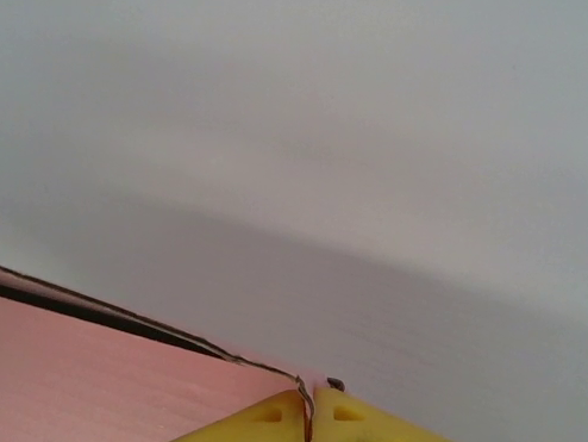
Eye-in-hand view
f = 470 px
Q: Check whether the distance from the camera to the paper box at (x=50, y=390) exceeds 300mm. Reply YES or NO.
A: NO
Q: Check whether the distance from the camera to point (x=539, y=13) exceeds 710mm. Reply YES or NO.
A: NO
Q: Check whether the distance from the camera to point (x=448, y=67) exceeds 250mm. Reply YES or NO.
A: YES
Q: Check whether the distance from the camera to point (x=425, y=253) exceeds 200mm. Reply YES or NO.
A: YES
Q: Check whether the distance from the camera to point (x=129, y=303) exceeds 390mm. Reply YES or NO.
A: NO
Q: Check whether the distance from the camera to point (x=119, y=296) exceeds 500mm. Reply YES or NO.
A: NO
